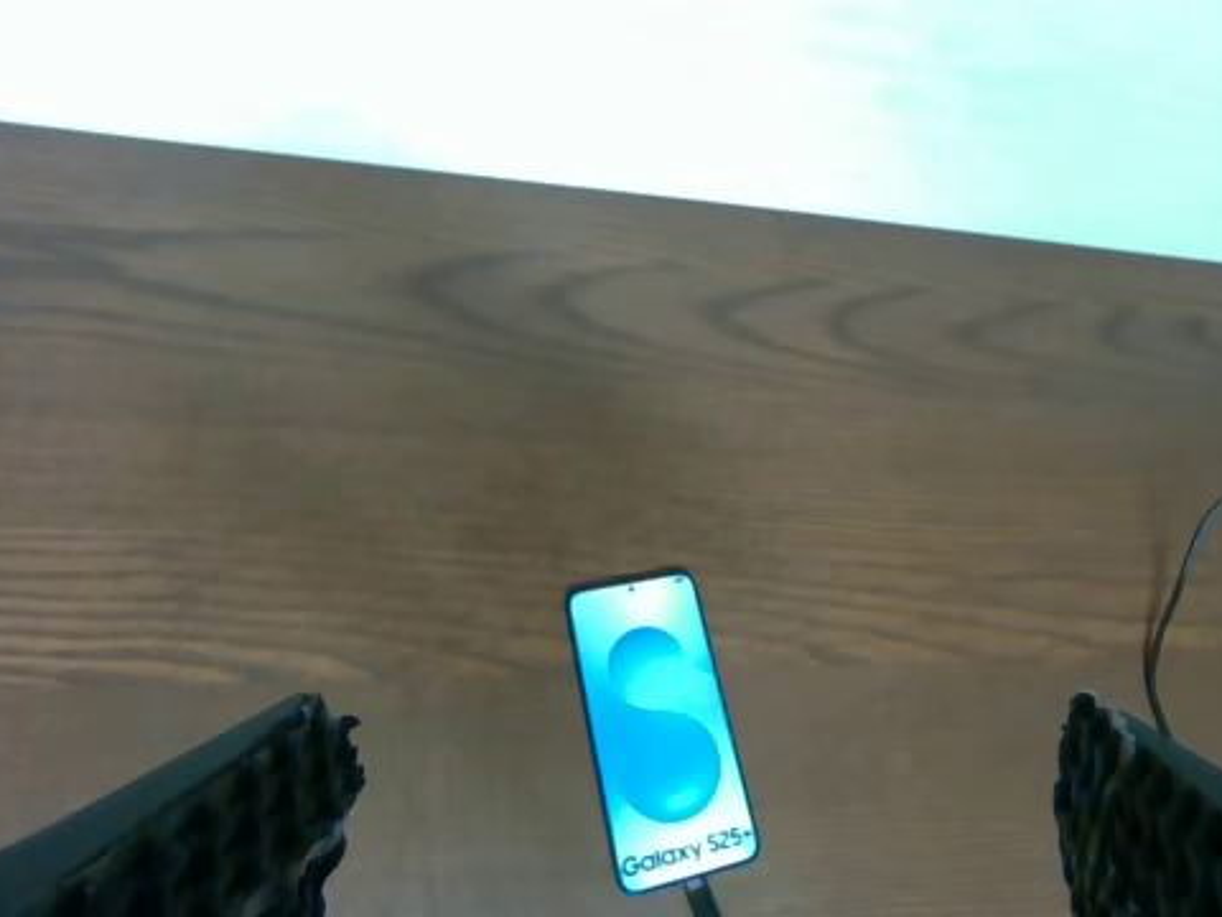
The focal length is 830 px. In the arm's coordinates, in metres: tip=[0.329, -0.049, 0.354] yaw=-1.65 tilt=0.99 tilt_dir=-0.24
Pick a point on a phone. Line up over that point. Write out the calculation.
Phone: at (670, 780)
Where the gripper would land: (530, 878)
Error right in the picture ≈ 0.066 m
Error up in the picture ≈ 0.046 m
Picture right, in the arm's axes = (cos(yaw), sin(yaw)) = (cos(-1.65), sin(-1.65)) = (-0.079, -0.997)
Picture up, in the arm's axes = (-sin(yaw), cos(yaw)) = (0.997, -0.079)
Move = error right * picture right + error up * picture up = 0.066 * (-0.079, -0.997) + 0.046 * (0.997, -0.079) = (0.041, -0.069) m
Target = tip + move = (0.329, -0.049) + (0.041, -0.069) = (0.370, -0.118) m
Length of the move = sqrt(0.041^2 + (-0.069)^2) = 0.080 m
Lined up already (within 0.02 m)? 0.080 >= 0.02, so no
